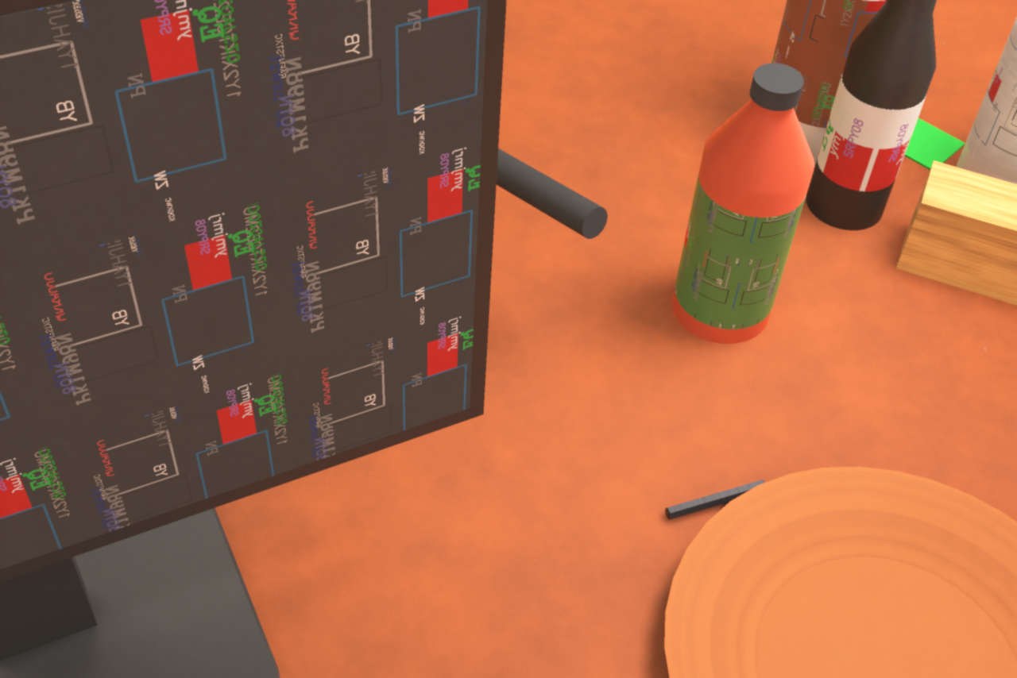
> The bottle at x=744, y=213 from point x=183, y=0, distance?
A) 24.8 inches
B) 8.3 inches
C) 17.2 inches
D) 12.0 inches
C) 17.2 inches
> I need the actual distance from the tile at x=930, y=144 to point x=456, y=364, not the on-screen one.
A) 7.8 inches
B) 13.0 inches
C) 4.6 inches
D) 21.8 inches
D) 21.8 inches
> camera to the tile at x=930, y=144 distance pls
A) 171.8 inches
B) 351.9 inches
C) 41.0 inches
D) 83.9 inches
C) 41.0 inches
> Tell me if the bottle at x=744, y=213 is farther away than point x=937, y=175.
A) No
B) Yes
A) No
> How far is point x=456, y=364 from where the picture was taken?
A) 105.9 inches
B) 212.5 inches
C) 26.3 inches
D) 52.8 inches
C) 26.3 inches
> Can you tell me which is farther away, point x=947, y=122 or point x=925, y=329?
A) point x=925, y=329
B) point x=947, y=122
B) point x=947, y=122
